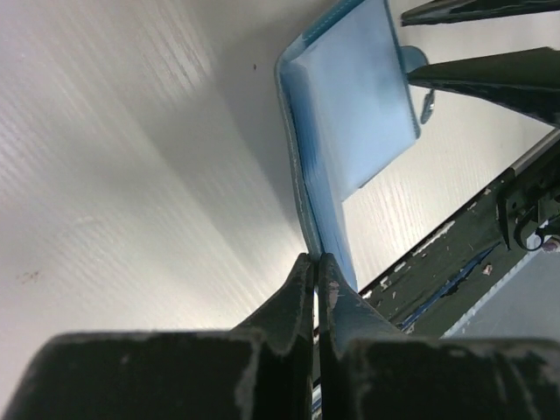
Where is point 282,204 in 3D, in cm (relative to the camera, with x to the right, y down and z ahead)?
(0.2, -0.3, 21.7)

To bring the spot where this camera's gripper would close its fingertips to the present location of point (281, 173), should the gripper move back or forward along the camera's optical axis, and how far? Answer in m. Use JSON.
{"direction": "forward", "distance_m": 0.061}

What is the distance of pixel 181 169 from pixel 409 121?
13.6cm

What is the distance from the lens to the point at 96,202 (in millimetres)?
174

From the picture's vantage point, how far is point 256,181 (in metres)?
0.205

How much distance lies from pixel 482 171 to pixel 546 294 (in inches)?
9.82

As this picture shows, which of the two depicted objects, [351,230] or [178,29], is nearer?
[178,29]

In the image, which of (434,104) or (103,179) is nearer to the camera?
(103,179)

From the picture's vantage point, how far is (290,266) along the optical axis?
0.236 metres

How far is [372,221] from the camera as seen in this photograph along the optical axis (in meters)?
0.253

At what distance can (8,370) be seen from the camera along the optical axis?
184mm

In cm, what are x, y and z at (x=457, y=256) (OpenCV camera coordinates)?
(15.3, 4.1, 31.1)

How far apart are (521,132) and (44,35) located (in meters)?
0.322

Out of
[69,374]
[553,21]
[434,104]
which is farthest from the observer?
[553,21]

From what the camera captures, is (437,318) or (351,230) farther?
(437,318)

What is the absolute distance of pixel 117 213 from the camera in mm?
180

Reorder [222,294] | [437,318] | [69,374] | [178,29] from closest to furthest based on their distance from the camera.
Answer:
[69,374] → [178,29] → [222,294] → [437,318]

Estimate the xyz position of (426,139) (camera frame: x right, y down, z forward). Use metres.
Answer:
(0.100, -0.048, 0.249)

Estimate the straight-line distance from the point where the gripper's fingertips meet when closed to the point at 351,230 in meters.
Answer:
0.104

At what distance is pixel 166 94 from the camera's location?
170 millimetres

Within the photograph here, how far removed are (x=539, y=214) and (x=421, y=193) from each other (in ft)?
0.514

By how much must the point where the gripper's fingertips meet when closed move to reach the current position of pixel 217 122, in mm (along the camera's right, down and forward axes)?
(-44, -61, 36)

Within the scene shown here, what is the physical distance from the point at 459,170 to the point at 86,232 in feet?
0.810

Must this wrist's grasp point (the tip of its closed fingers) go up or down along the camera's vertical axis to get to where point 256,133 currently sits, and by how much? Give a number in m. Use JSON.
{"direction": "up", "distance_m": 0.058}

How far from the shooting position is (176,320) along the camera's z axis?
0.701 feet

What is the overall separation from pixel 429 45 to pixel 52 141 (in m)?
0.205

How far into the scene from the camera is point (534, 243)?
1.179 ft
